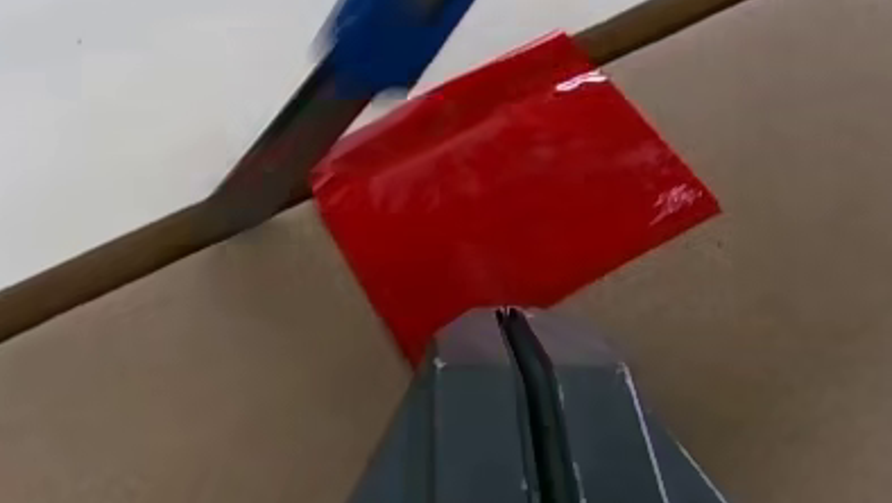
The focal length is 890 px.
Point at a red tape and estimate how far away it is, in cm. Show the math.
Position in the image: (517, 180)
Opposite edges: (354, 272), (640, 114)
Size in the image = sqrt((640 - 354)**2 + (272 - 114)**2) = 327 px
True size ~ 4.5 cm
Depth = focal length * true size / size in the image = 890 * 4.5 / 327 = 12.2 cm
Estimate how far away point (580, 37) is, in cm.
14.3
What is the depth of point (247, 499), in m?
0.099
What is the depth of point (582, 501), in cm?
6.3
